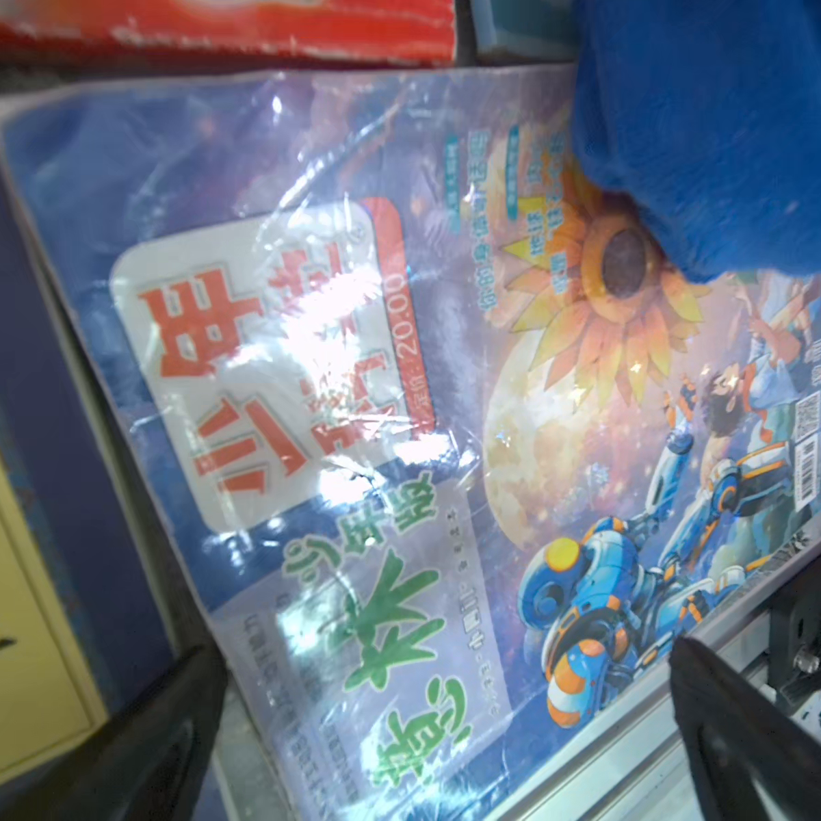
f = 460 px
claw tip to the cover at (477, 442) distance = 4.9cm
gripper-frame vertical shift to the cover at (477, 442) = up by 2.4cm
